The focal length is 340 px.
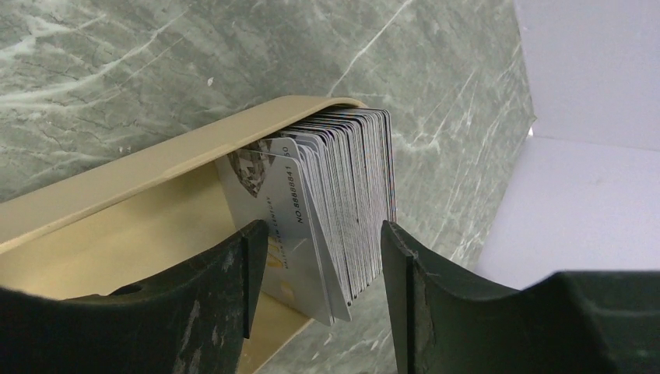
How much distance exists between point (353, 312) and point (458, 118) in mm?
211

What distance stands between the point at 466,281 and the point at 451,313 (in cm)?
2.0

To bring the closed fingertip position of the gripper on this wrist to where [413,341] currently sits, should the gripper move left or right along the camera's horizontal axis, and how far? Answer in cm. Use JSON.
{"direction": "right", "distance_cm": 2.6}

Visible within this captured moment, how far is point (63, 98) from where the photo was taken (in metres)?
0.114

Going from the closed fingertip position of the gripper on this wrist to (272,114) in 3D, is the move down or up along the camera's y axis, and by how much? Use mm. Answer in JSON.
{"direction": "up", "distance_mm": 48}

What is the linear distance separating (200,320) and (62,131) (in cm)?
8.8

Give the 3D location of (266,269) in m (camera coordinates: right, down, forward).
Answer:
(-0.035, 0.043, 0.171)

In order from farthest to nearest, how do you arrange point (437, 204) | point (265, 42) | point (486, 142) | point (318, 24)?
1. point (486, 142)
2. point (437, 204)
3. point (318, 24)
4. point (265, 42)

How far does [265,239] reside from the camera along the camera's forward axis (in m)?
0.150

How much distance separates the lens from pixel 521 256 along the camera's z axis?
1.675ft

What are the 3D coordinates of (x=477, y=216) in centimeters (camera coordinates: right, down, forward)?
(18.6, 4.1, 44.3)

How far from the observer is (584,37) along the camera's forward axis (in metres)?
0.368

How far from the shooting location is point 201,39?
0.464 feet

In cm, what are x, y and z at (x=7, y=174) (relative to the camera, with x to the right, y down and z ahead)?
(-10.6, -0.4, 10.8)

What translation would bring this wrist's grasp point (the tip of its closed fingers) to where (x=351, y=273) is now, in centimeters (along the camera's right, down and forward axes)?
(1.3, 2.2, 0.6)

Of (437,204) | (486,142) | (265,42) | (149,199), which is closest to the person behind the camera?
(149,199)

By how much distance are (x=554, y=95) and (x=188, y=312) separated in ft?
1.781

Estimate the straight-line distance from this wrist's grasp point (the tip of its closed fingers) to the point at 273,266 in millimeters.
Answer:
36

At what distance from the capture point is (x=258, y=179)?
0.141 metres

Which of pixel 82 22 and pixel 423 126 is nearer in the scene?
pixel 82 22

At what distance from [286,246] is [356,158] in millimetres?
50

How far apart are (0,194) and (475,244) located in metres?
0.474

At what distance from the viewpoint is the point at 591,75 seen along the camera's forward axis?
40.9 cm

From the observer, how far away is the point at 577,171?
20.30 inches

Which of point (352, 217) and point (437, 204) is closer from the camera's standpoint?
point (352, 217)

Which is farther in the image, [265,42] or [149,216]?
[265,42]

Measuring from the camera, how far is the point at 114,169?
0.374 ft
